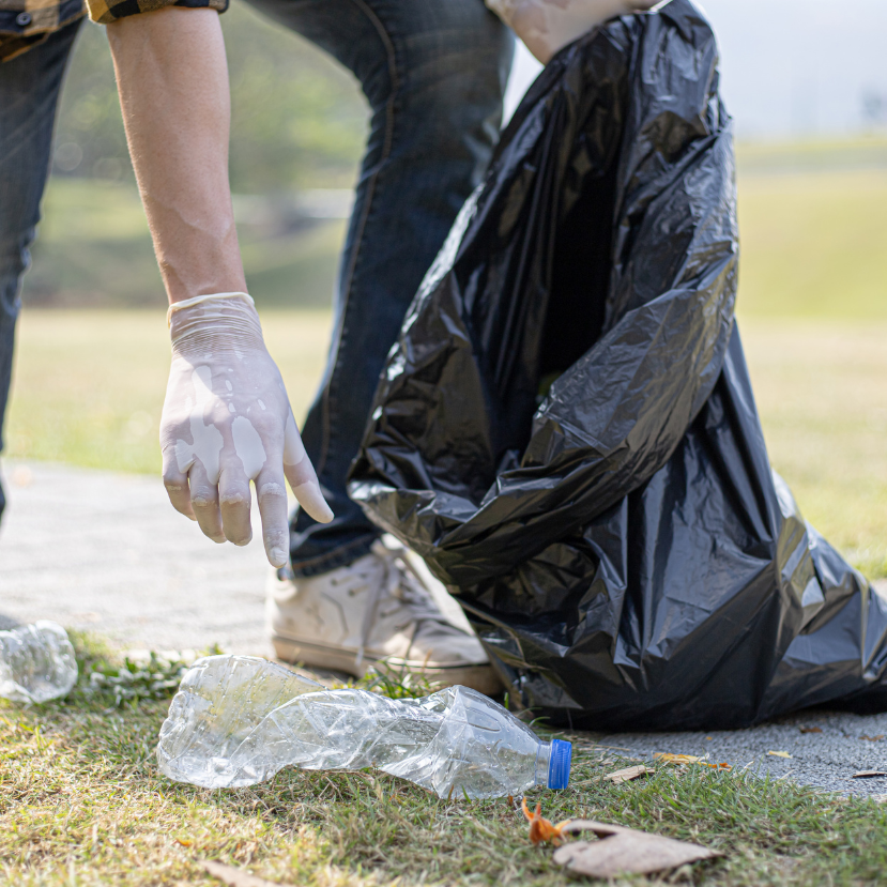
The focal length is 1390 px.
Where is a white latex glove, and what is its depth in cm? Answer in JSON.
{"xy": [231, 426], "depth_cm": 87.7}
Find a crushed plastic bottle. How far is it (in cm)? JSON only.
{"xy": [347, 735], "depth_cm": 91.2}
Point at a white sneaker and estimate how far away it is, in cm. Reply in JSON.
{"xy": [375, 623], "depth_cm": 116.0}
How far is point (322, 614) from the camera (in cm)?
116.0
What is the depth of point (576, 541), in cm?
97.3
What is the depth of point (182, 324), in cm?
93.2
